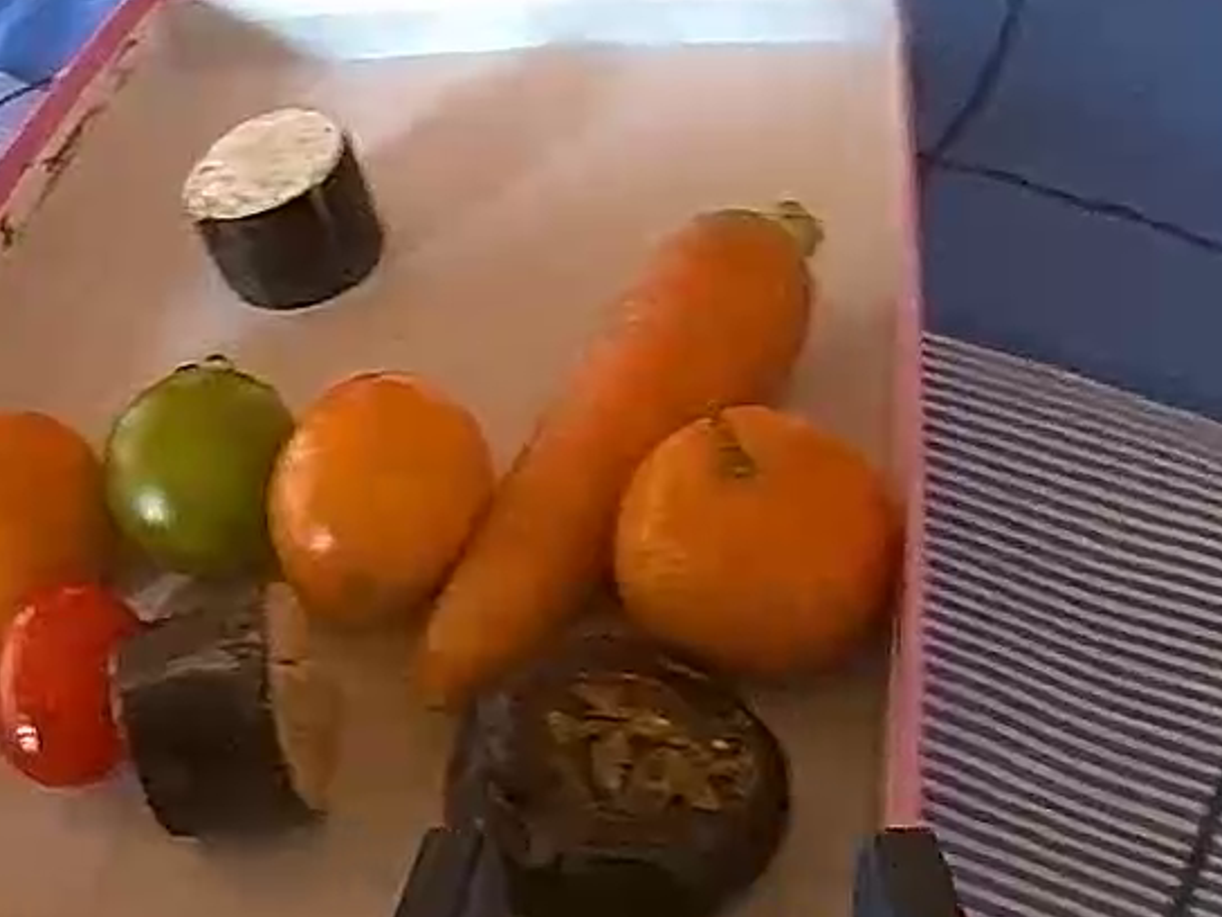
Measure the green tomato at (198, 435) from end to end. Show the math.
Physical size ≈ 3.4 cm
Edge pixels: (177, 574), (211, 358)
Size in the image = √((211 - 177)² + (574 - 358)²) = 219 px
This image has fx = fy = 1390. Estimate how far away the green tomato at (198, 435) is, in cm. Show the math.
Depth = focal length · physical size / size in the image = 1390 · 3.4 / 219 = 21.6 cm
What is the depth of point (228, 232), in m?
0.248
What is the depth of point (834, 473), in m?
0.180
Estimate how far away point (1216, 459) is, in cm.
21.7
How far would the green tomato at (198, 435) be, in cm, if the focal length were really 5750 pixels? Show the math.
Depth = focal length · physical size / size in the image = 5750 · 3.4 / 219 = 89.3 cm
